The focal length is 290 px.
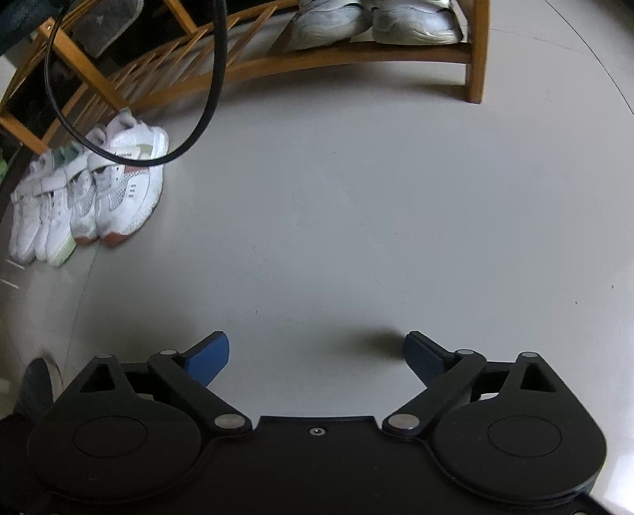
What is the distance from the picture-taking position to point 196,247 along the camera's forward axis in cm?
23.0

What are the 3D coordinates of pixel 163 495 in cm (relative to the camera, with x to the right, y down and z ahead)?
(-2.6, 3.8, 3.3)

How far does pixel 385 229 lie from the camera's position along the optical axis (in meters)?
0.185

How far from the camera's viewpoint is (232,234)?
0.727 ft

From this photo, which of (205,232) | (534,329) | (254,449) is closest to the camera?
(254,449)

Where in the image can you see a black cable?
(220,53)

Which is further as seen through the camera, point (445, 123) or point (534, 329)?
point (445, 123)

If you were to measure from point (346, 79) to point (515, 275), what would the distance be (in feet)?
0.746

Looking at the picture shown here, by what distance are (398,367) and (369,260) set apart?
67mm

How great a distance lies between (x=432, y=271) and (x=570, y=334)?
0.100 metres

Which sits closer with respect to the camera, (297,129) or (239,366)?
(239,366)

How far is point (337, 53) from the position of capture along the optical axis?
18.5 centimetres

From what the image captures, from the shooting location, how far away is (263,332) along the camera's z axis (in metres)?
0.187

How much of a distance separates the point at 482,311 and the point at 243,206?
18.7 cm

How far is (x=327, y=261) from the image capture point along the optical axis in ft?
0.624

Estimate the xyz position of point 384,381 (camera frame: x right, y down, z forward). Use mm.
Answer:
(36, 65, 156)

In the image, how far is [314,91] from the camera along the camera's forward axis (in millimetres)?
251

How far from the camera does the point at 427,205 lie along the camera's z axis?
18.1cm
